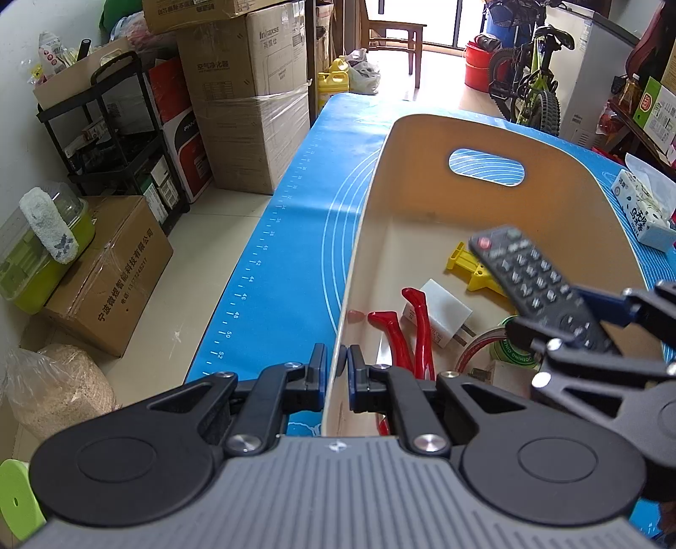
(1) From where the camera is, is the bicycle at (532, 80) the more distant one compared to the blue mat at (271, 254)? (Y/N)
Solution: Y
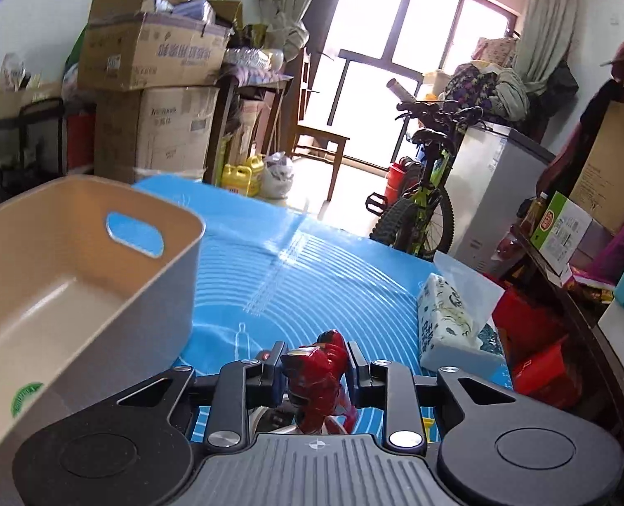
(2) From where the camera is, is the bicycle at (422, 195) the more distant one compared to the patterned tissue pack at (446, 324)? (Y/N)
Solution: Y
